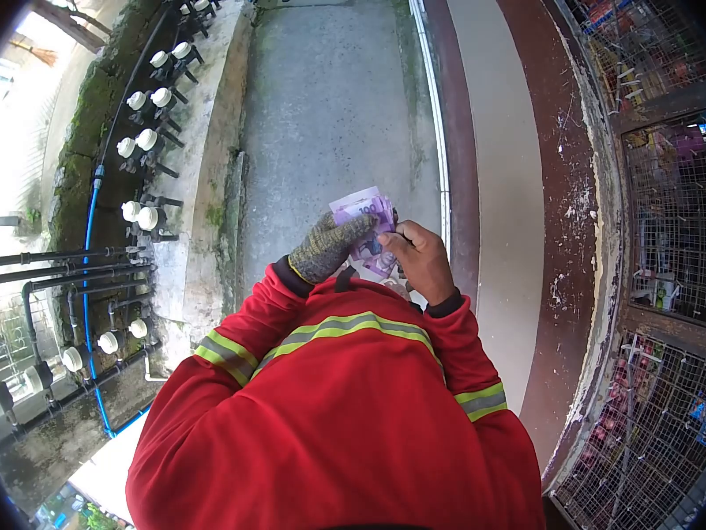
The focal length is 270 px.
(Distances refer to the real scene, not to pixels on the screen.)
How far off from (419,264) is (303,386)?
0.216 m

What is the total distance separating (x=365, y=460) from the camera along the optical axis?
0.551 ft

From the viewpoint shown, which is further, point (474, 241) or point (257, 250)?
point (257, 250)

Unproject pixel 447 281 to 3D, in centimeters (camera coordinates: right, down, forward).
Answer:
(13.0, 2.3, 35.8)

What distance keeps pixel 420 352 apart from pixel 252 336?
0.232m

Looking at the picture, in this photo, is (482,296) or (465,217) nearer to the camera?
(482,296)

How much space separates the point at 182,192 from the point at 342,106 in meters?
0.966

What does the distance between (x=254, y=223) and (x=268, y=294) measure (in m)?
1.109

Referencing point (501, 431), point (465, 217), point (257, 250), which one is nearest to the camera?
point (501, 431)

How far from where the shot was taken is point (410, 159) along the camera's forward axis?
1342mm

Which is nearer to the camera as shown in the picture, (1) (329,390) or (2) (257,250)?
(1) (329,390)

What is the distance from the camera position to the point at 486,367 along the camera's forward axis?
1.154ft

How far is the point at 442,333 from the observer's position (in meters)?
0.357

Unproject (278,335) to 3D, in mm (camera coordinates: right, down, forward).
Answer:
(-114, 107, 397)

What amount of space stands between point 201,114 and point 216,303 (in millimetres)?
970

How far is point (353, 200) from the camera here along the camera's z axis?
1.143ft

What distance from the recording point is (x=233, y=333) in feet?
1.158

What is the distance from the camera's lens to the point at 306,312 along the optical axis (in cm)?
43.8

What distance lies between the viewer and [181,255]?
107.1cm

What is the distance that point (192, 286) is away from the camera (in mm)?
1122

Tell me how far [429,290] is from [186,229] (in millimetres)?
1134

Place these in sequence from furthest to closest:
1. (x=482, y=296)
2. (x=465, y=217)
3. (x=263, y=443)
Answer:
(x=465, y=217)
(x=482, y=296)
(x=263, y=443)

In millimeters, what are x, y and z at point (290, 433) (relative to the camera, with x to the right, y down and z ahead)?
(-48, 127, 173)
